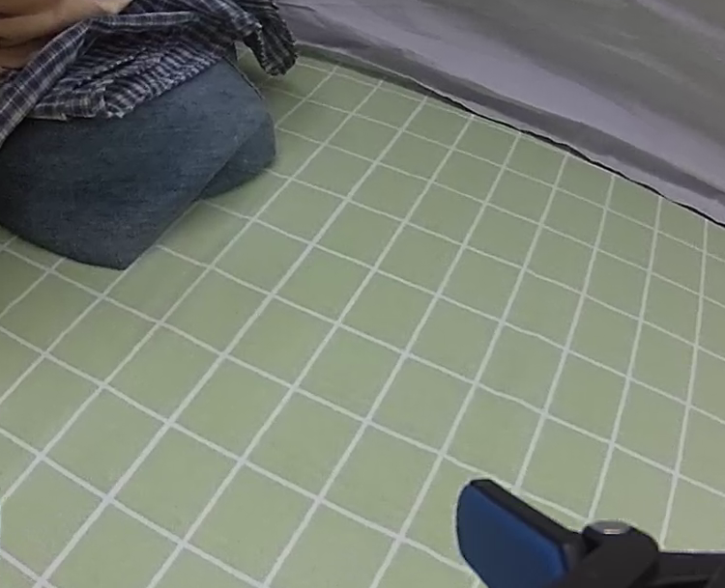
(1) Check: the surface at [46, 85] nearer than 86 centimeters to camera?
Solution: Yes.
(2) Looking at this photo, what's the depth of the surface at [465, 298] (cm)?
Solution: 39.5 centimeters.
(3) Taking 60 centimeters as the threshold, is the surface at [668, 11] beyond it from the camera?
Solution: No.
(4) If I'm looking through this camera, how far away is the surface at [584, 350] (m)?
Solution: Looks like 0.379 meters.
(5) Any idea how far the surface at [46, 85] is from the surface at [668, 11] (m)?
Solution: Around 0.399 meters, point to point.
